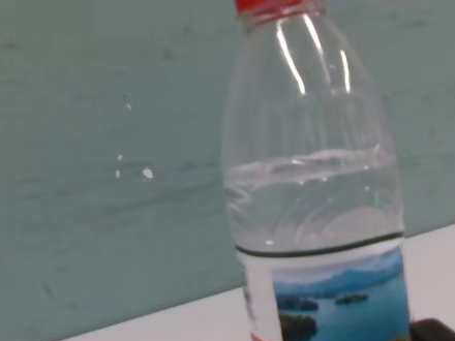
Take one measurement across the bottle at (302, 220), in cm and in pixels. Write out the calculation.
Physical size ≈ 5.9 cm
Endpoints: (231, 226), (402, 212)
Size in pixels = √((402 - 231)² + (226 - 212)²) = 172 px
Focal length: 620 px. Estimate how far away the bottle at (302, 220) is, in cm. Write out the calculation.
Depth = focal length × physical size / size in pixels = 620 × 5.9 / 172 = 21.3 cm
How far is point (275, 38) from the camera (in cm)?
21.3
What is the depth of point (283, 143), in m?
0.21
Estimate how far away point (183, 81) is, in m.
0.52
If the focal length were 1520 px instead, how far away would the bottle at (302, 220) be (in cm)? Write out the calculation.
Depth = focal length × physical size / size in pixels = 1520 × 5.9 / 172 = 52.1 cm
